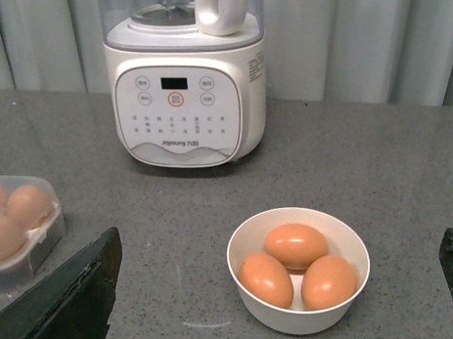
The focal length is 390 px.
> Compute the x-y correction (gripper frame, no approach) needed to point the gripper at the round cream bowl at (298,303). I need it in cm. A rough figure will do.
Right by 4cm and down by 21cm
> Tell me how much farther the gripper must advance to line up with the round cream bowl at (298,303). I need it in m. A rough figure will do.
0.14m
